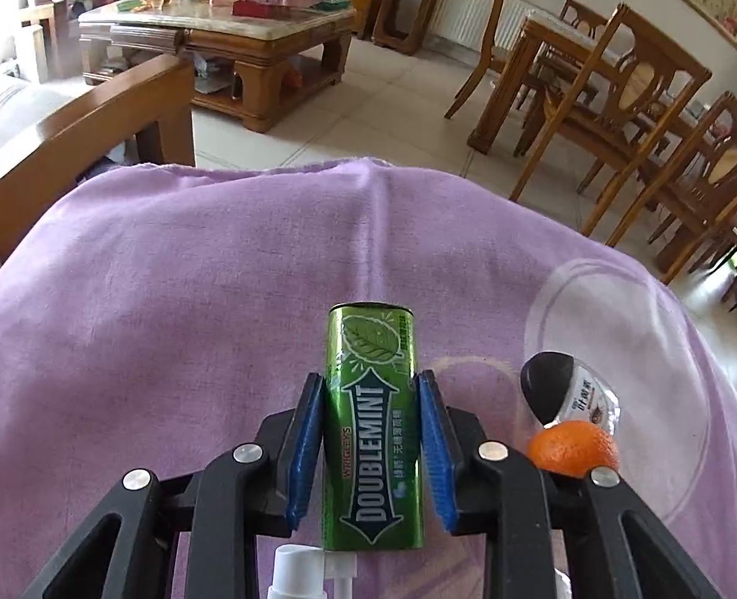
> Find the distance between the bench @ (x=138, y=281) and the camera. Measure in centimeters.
13.0 centimetres
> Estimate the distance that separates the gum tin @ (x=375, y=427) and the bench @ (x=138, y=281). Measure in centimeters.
10.7 centimetres
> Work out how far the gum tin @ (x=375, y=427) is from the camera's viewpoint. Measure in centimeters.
10.2 centimetres
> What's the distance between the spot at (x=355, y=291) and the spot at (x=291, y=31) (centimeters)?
145.0 centimetres
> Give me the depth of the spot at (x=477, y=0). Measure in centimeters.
214.9 centimetres
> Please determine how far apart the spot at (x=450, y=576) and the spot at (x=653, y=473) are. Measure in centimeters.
12.2 centimetres
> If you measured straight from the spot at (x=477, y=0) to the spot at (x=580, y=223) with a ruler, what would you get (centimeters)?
206.2 centimetres
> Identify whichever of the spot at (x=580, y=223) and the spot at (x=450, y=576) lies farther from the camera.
The spot at (x=580, y=223)
